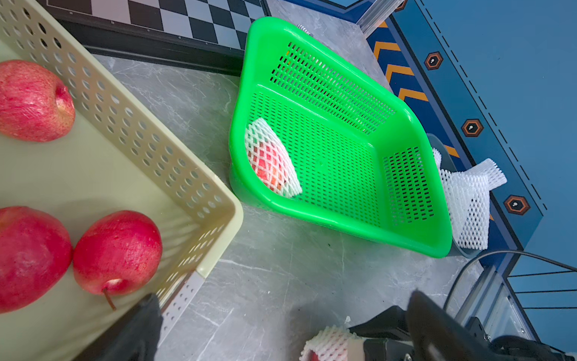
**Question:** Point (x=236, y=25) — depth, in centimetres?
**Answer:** That's 37.7 centimetres.

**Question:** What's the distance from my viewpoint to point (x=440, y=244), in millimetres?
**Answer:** 374 millimetres.

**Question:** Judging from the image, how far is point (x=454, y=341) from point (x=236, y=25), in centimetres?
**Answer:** It's about 42.3 centimetres.

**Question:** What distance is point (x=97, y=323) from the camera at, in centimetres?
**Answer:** 21.3 centimetres.

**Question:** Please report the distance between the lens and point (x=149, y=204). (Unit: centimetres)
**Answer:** Looks like 26.2 centimetres.

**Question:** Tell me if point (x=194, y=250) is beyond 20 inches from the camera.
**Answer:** No

